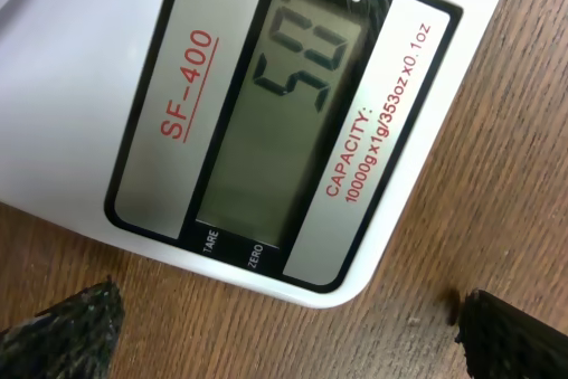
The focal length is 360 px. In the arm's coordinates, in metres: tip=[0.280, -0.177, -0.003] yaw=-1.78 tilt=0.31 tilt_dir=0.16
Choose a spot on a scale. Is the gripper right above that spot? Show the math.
Scale: pixel (199, 115)
Going straight down, the gripper lands at: (297, 294)
Gap right in the picture ≈ -0.018 m
Gap up in the picture ≈ 0.049 m
Picture right, in the arm's axes = (cos(yaw), sin(yaw)) = (cos(-1.78), sin(-1.78)) = (-0.208, -0.978)
Picture up, in the arm's axes = (-sin(yaw), cos(yaw)) = (0.978, -0.208)
Move = gap right · picture right + gap up · picture up = -0.018 · (-0.208, -0.978) + 0.049 · (0.978, -0.208) = (0.052, 0.007) m
New position = tip + move = (0.280, -0.177) + (0.052, 0.007) = (0.332, -0.170) m
Distance to move = √(0.052² + 0.007²) = 0.052 m
Lined up (within 0.02 m)? 0.052 ≥ 0.02, so no
